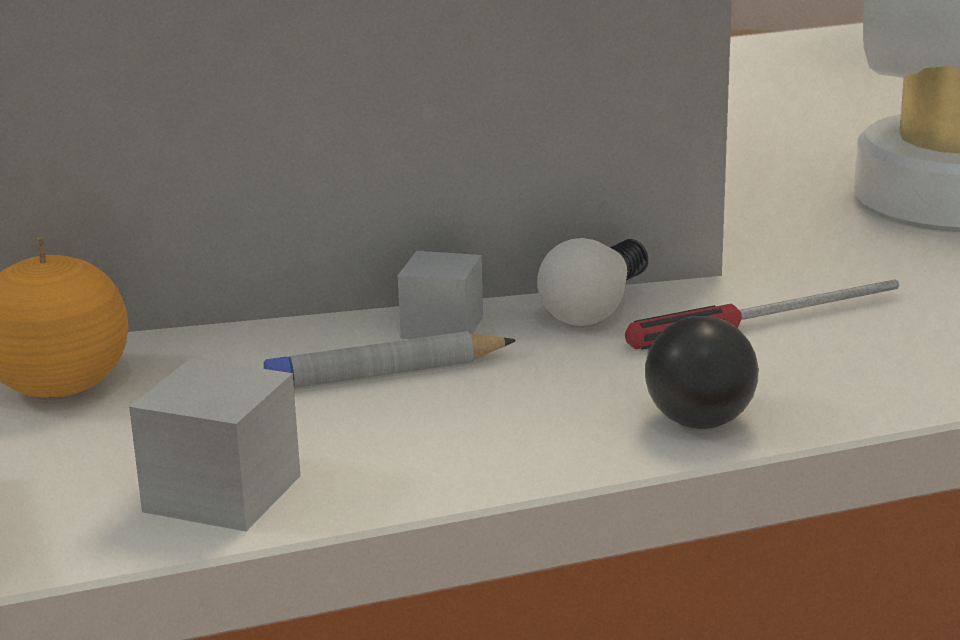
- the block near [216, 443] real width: 6.2 cm
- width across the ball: 4.2 cm
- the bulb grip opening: 3.8 cm
